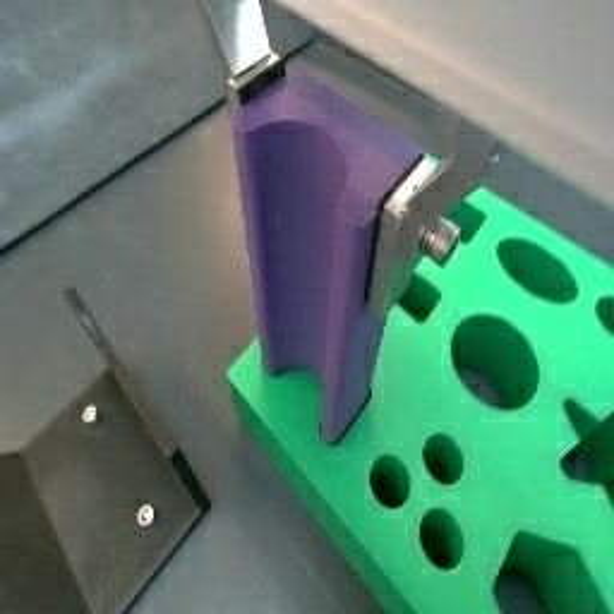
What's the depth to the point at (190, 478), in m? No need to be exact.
Its depth is about 0.21 m.
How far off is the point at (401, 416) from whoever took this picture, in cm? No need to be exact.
Looks like 22 cm.
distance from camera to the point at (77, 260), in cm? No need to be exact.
Estimated at 36 cm.
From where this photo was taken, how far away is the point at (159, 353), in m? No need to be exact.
That's 0.30 m.
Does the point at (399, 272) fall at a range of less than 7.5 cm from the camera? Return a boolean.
false
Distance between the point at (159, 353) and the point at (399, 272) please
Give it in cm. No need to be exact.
roughly 24 cm
